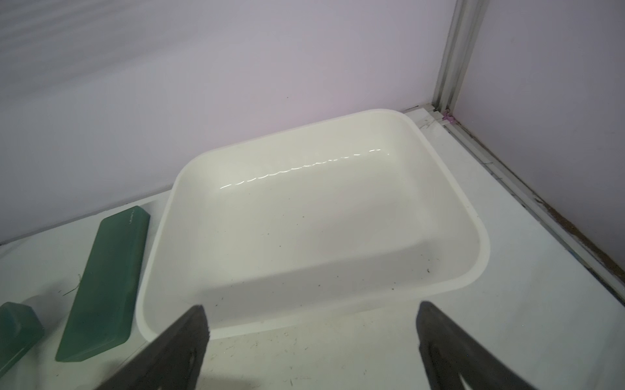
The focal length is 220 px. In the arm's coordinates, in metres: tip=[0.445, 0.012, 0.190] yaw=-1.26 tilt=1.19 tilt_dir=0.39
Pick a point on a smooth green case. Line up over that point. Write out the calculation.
Smooth green case: at (98, 325)
Going straight down, the gripper lands at: (341, 363)
Offset right in the image: about -0.293 m
Offset up in the image: about 0.034 m
Image right, in the arm's axes = (cos(yaw), sin(yaw)) = (cos(-1.26), sin(-1.26)) = (0.306, -0.952)
Image up, in the arm's axes = (-sin(yaw), cos(yaw)) = (0.952, 0.306)
Move = offset right * image right + offset up * image up = -0.293 * (0.306, -0.952) + 0.034 * (0.952, 0.306) = (-0.057, 0.289) m
Goal = tip + move = (0.445, 0.012) + (-0.057, 0.289) = (0.388, 0.301) m
Distance to move = sqrt((-0.057)^2 + 0.289^2) = 0.295 m
Already lined up (within 0.02 m)? 0.295 >= 0.02, so no
